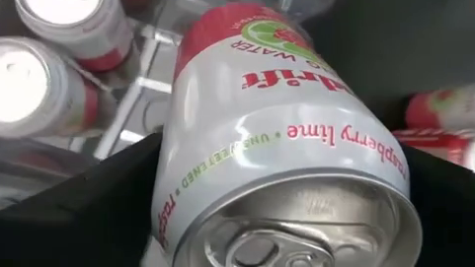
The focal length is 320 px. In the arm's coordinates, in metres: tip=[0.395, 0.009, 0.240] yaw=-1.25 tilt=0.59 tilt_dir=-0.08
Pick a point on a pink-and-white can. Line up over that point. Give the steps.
Pink-and-white can: pixel (281, 149)
Going straight down, the gripper lands at: (274, 148)
Offset right in the image: about -0.014 m (measured in the arm's xy plane; from this camera angle, the point appears right of the landing spot)
Offset up in the image: about -0.001 m
Image right, in the arm's axes = (cos(yaw), sin(yaw)) = (cos(-1.25), sin(-1.25)) = (0.315, -0.949)
Image up, in the arm's axes = (-sin(yaw), cos(yaw)) = (0.949, 0.315)
Move = offset right * image right + offset up * image up = -0.014 * (0.315, -0.949) + (-0.001) * (0.949, 0.315) = (-0.005, 0.013) m
Target = tip + move = (0.395, 0.009) + (-0.005, 0.013) = (0.390, 0.022) m
Distance to move = sqrt((-0.005)^2 + 0.013^2) = 0.014 m
Lined up before moving (within 0.02 m)? 0.014 < 0.02, so yes
